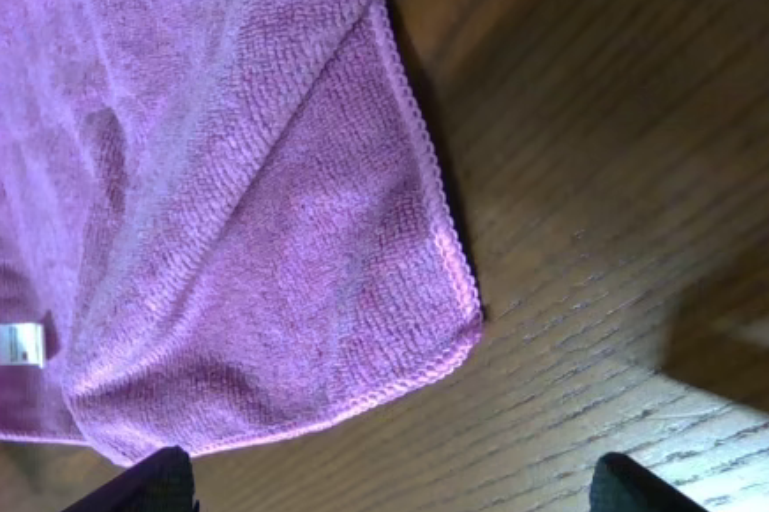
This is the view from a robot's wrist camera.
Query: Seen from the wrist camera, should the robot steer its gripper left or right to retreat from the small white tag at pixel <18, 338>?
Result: right
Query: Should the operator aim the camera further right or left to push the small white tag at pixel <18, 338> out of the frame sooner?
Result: right
